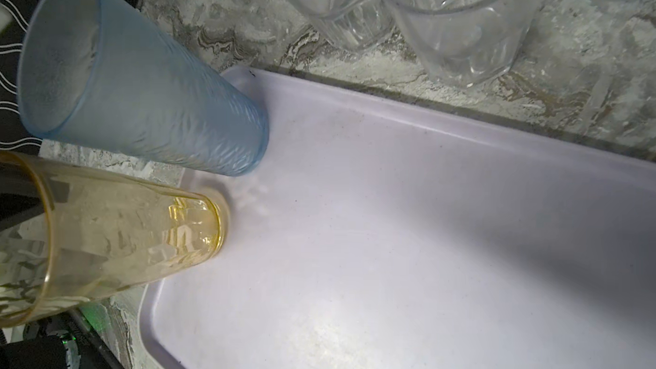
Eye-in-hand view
how wide would u say the tall blue tumbler seen at 117,90 is
(Unit: cm) A rough figure will do. Don't use digits. Answer: eight centimetres
Between the tall blue tumbler seen at 117,90 and the pale lilac plastic tray seen at 578,279, what's the distance? (Unit: cm) A rough figure will do. Don't use digits. Answer: twenty-six centimetres
